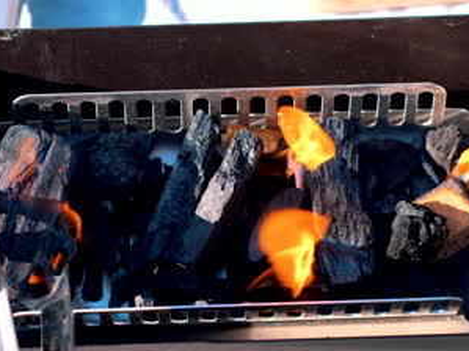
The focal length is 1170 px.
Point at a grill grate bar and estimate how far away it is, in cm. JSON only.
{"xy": [276, 312], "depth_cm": 57.6}
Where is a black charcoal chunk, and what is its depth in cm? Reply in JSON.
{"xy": [179, 195], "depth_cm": 57.2}
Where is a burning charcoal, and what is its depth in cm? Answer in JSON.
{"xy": [29, 204], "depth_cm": 55.8}
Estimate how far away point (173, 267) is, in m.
0.577
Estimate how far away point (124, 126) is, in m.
0.606
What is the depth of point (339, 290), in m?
0.580
